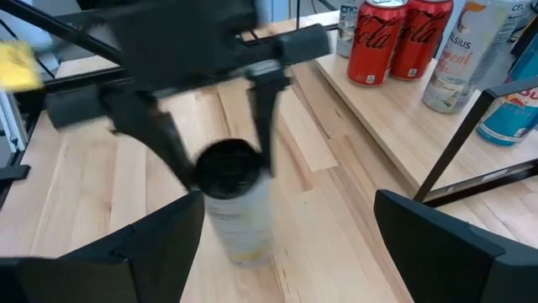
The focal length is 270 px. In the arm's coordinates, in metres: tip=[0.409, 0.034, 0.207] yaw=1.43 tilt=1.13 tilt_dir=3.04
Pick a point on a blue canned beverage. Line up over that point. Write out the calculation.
Blue canned beverage: pixel (508, 121)
Spot straight below the gripper: below the picture
Gap right in the picture ~ 0.266 m
Gap up in the picture ~ 0.185 m
Picture right, in the arm's axes = (cos(yaw), sin(yaw)) = (cos(1.43), sin(1.43)) = (0.140, 0.990)
Picture up, in the arm's axes = (-sin(yaw), cos(yaw)) = (-0.990, 0.140)
Move = gap right * picture right + gap up * picture up = 0.266 * (0.140, 0.990) + 0.185 * (-0.990, 0.140) = (-0.146, 0.289) m
Target = tip + move = (0.409, 0.034) + (-0.146, 0.289) = (0.263, 0.323) m
Distance to move = sqrt((-0.146)**2 + 0.289**2) = 0.324 m
Lined up before the move (within 0.02 m)? 0.324 >= 0.02, so no
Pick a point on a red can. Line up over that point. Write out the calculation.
Red can: pixel (382, 13)
Spot straight below the gripper: below the picture
Gap right in the picture ~ 0.134 m
Gap up in the picture ~ 0.313 m
Picture right, in the arm's axes = (cos(yaw), sin(yaw)) = (cos(1.43), sin(1.43)) = (0.140, 0.990)
Picture up, in the arm's axes = (-sin(yaw), cos(yaw)) = (-0.990, 0.140)
Move = gap right * picture right + gap up * picture up = 0.134 * (0.140, 0.990) + 0.313 * (-0.990, 0.140) = (-0.291, 0.176) m
Target = tip + move = (0.409, 0.034) + (-0.291, 0.176) = (0.118, 0.210) m
Distance to move = sqrt((-0.291)**2 + 0.176**2) = 0.340 m
Lined up before the move (within 0.02 m)? 0.340 >= 0.02, so no
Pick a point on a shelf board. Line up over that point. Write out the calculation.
Shelf board: pixel (412, 130)
Spot straight below the gripper: below the picture
Gap right in the picture ~ 0.175 m
Gap up in the picture ~ 0.217 m
Picture right, in the arm's axes = (cos(yaw), sin(yaw)) = (cos(1.43), sin(1.43)) = (0.140, 0.990)
Picture up, in the arm's axes = (-sin(yaw), cos(yaw)) = (-0.990, 0.140)
Move = gap right * picture right + gap up * picture up = 0.175 * (0.140, 0.990) + 0.217 * (-0.990, 0.140) = (-0.190, 0.204) m
Target = tip + move = (0.409, 0.034) + (-0.190, 0.204) = (0.219, 0.238) m
Distance to move = sqrt((-0.190)**2 + 0.204**2) = 0.279 m
Lined up before the move (within 0.02 m)? 0.279 >= 0.02, so no
